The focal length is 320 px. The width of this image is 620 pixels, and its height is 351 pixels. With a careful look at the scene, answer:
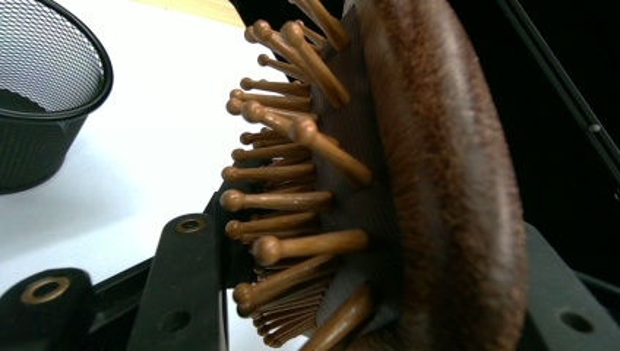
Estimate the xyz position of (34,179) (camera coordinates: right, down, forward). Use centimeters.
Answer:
(-18.9, 0.2, 21.5)

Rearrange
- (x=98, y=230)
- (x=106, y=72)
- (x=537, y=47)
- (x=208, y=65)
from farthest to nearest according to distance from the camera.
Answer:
(x=537, y=47) > (x=208, y=65) > (x=98, y=230) > (x=106, y=72)

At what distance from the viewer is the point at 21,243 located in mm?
204

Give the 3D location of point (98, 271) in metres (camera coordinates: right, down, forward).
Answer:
(-0.153, 0.069, 0.228)

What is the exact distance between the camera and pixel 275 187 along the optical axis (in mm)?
96

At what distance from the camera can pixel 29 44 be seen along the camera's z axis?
20.2 centimetres

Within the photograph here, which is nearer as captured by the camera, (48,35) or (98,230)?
(48,35)

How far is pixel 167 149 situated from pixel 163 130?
2.2 centimetres

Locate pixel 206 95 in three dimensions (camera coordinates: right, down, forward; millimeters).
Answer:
(-127, -98, 390)

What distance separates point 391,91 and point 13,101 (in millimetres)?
289

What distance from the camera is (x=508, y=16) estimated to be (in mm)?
940

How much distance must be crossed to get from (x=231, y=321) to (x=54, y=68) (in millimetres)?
239

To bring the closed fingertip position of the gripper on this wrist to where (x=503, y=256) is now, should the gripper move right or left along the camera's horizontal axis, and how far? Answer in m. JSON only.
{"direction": "right", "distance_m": 0.017}

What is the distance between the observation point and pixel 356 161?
0.070 meters

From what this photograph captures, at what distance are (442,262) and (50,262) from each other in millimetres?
257

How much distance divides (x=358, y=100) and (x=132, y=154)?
0.275 m

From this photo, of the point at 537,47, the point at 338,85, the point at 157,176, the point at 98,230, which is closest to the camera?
the point at 338,85

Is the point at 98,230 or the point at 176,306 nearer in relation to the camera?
the point at 176,306

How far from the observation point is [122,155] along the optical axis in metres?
0.279

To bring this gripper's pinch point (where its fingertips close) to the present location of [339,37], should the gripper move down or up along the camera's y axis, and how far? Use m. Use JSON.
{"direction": "up", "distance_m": 0.037}

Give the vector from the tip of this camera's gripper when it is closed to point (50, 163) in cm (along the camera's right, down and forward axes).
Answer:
(-18.4, -1.0, 9.9)

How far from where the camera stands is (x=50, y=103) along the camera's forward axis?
237 mm

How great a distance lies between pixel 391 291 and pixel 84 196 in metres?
0.263

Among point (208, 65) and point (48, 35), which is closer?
point (48, 35)

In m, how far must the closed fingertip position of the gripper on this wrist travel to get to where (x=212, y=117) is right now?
0.307

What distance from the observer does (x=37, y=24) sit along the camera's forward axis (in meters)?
0.191

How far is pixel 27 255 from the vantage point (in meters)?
0.204
